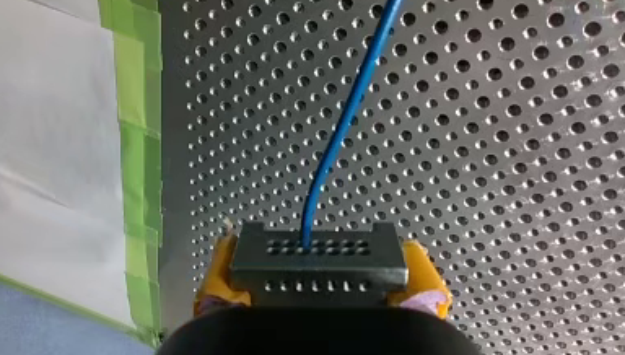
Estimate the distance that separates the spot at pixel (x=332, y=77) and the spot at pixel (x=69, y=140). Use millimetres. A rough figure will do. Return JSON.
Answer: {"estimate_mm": 286}
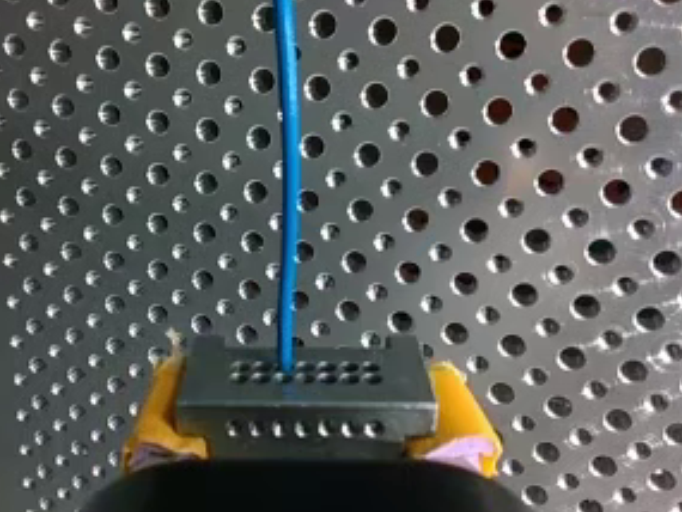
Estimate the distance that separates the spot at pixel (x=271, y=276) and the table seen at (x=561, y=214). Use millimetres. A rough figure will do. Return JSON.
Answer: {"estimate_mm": 108}
